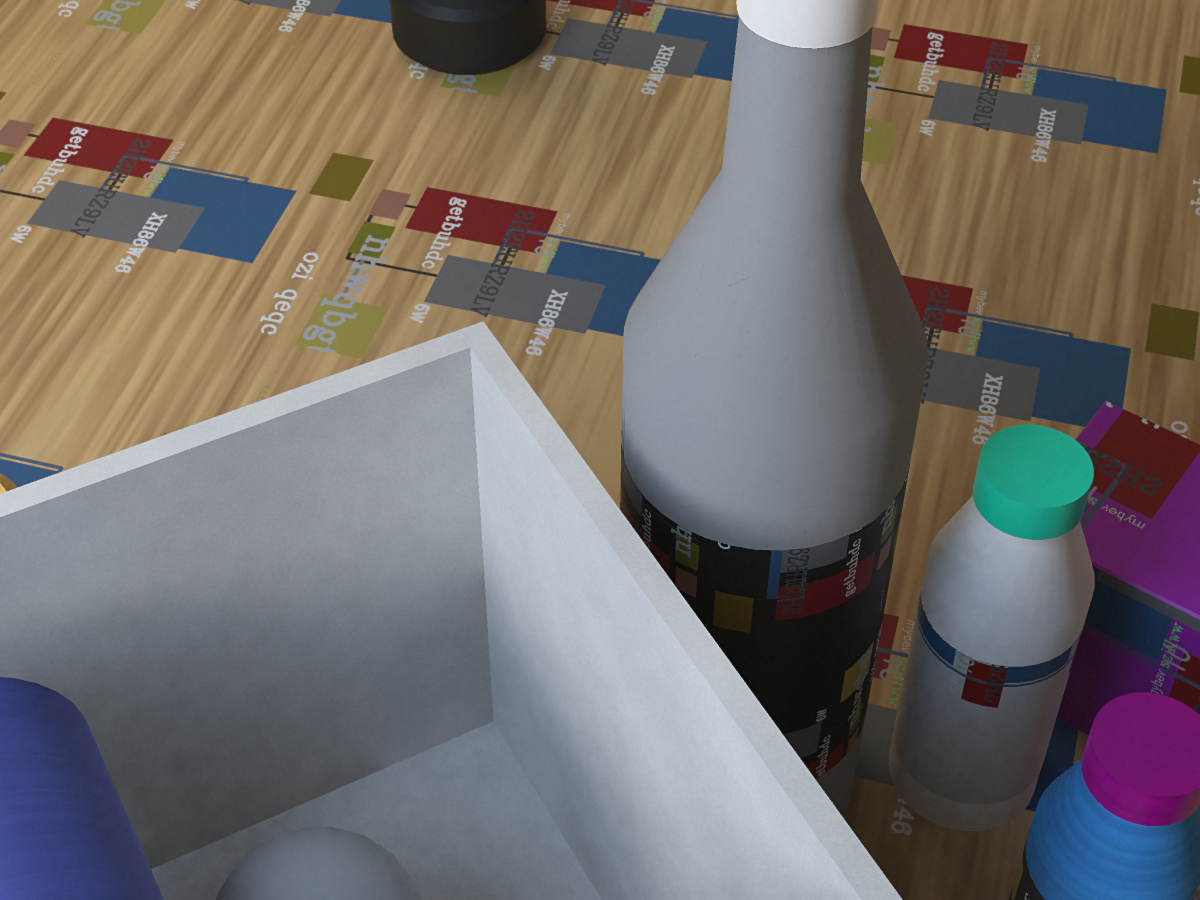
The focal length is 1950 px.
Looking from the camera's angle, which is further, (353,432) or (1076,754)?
(1076,754)

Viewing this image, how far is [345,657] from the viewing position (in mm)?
569

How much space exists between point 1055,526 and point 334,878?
20.7 centimetres

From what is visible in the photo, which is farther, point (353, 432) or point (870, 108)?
point (870, 108)

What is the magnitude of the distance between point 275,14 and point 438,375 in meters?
0.45

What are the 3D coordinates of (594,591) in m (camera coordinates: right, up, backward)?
(-0.001, -0.035, -0.485)

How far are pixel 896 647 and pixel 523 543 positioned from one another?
0.18m

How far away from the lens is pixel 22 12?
0.91m

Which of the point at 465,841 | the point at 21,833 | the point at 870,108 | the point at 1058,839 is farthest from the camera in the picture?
the point at 870,108

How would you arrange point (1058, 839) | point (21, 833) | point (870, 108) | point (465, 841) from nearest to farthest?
point (21, 833), point (1058, 839), point (465, 841), point (870, 108)

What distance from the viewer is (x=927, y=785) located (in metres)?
0.60

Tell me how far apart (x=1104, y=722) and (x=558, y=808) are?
0.19 m

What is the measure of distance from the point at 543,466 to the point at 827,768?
14.7cm

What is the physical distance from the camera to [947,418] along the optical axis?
72.8 cm

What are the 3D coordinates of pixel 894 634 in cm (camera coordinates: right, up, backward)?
(9.9, -6.2, -65.8)

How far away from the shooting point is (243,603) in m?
0.53

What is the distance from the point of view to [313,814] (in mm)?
605

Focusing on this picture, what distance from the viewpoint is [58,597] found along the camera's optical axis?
0.49 m

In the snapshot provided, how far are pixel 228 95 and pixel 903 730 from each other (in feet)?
1.45

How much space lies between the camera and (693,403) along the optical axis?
463 mm

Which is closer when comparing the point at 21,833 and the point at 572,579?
the point at 21,833

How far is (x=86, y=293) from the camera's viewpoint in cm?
77.3

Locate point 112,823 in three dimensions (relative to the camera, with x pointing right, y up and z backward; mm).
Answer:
(-115, -88, -459)
